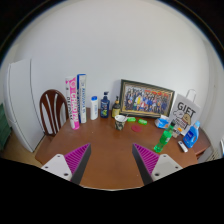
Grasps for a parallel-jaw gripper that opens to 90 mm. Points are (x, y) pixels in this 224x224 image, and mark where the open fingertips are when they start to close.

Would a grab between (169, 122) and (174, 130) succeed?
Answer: Yes

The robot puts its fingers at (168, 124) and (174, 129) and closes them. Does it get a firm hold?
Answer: Yes

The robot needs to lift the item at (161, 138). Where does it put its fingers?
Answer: [[167, 123], [175, 130]]

